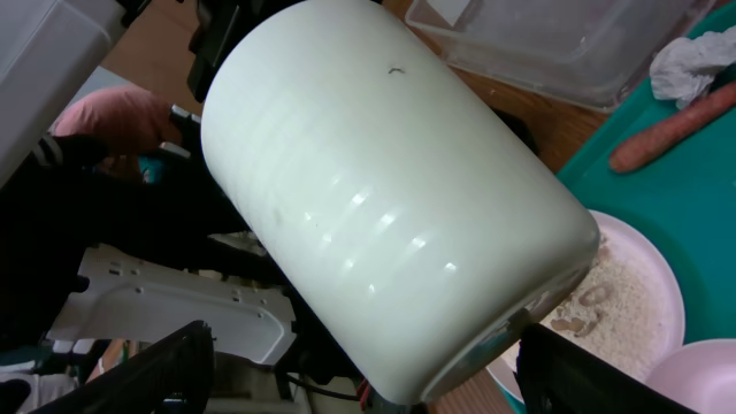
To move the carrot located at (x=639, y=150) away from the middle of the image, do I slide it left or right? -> Right.
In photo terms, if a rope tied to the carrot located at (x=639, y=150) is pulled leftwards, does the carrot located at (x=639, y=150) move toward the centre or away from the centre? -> Toward the centre.
